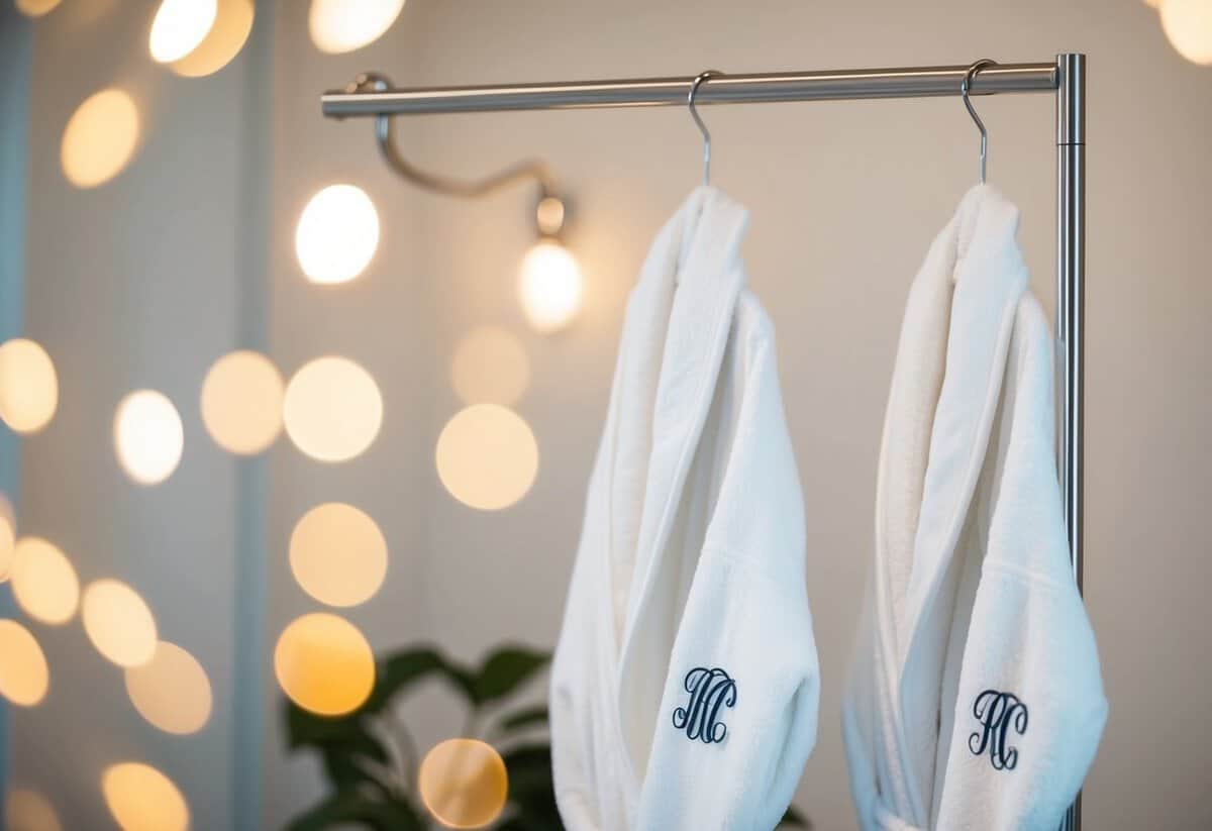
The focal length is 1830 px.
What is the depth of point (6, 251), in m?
2.291
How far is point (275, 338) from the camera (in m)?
2.652
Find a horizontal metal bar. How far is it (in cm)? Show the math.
Pixel: (708, 91)
Edge pixels: (320, 103), (1053, 79)
Apparent size = √((1053 - 320)² + (103 - 79)²) = 733 px
Real size ≈ 80.1 cm
Depth = focal length × real size / apparent size = 1830 × 80.1 / 733 = 200.0 cm
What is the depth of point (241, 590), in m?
2.635
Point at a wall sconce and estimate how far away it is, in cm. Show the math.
Pixel: (546, 252)
Edge pixels: (360, 75), (581, 298)
Apparent size = √((581 - 360)² + (298 - 75)²) = 314 px
Real size ≈ 46.1 cm
Depth = focal length × real size / apparent size = 1830 × 46.1 / 314 = 268.7 cm
